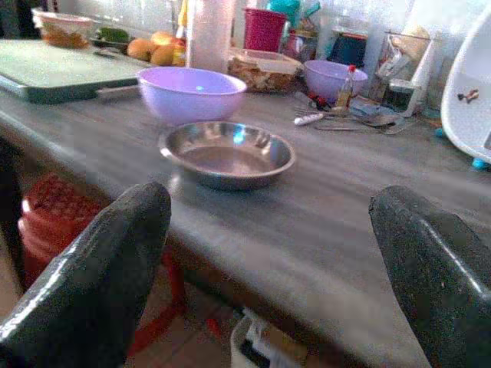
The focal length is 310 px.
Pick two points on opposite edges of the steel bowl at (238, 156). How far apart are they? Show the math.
True span ≈ 12.7 cm
Endpoints: (160, 151), (294, 160)
Span in the image = sqrt((294 - 160)^2 + (160 - 151)^2) = 134 px
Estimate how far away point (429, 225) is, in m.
0.07
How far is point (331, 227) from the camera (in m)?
0.26
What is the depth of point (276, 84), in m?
0.63
